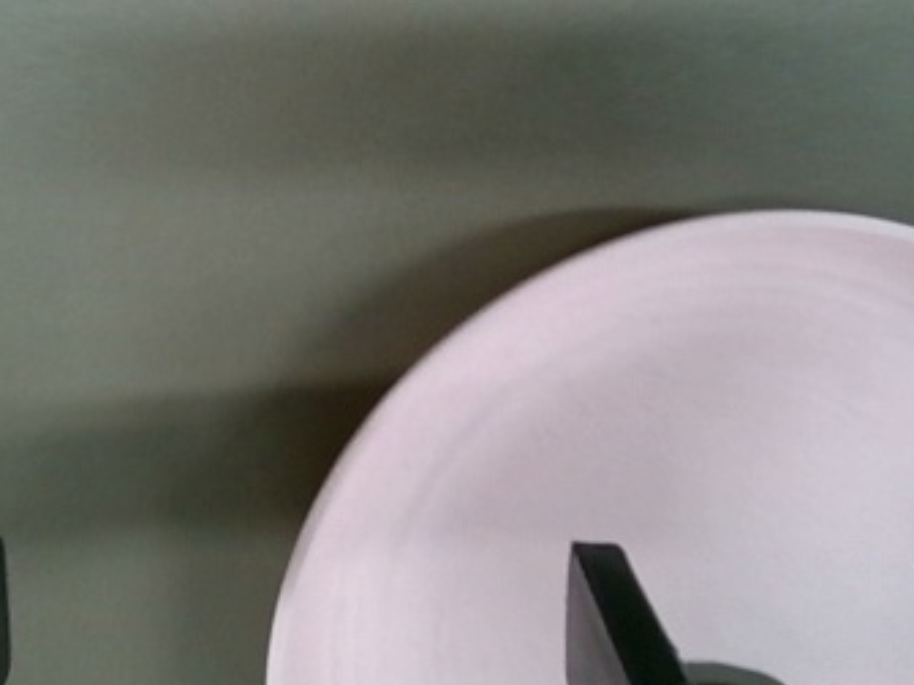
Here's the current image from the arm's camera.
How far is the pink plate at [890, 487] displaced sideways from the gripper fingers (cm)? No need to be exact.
right 13
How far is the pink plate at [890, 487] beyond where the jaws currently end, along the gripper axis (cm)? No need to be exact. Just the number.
7
